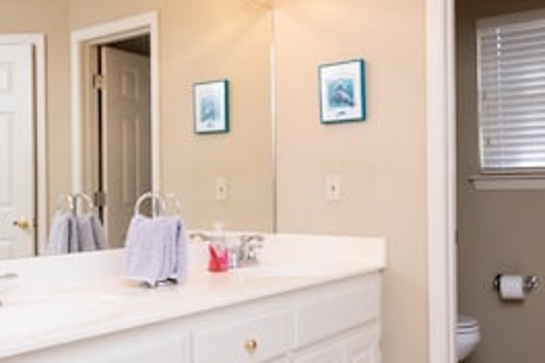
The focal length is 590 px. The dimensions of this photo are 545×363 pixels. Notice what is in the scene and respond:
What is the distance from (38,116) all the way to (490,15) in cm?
237

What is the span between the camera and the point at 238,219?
2.58 meters

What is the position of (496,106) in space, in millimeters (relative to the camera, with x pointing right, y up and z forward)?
(1216, 406, 3117)

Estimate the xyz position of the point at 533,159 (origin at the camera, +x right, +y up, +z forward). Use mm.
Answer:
(1366, 113, 2988)

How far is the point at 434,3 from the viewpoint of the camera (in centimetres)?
225

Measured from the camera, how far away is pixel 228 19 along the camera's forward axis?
101 inches

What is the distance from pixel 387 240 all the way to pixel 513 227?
1.06 m

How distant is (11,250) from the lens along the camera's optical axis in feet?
5.99

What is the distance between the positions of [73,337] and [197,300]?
394 millimetres

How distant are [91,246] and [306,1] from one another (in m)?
1.41

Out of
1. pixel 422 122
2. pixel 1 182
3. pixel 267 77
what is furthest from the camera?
pixel 267 77

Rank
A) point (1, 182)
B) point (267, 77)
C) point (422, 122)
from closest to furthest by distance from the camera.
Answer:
point (1, 182)
point (422, 122)
point (267, 77)

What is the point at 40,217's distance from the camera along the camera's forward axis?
1909 millimetres

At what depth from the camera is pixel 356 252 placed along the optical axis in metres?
2.44

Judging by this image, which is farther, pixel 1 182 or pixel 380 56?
pixel 380 56

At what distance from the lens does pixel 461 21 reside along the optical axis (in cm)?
323

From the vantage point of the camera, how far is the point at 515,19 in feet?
9.99

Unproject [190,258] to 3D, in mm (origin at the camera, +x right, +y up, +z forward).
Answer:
(-322, -315, 2432)

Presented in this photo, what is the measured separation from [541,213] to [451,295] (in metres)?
1.03

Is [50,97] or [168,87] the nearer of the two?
[50,97]

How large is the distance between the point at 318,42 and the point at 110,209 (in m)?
1.14

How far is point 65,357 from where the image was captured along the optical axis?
4.15 feet
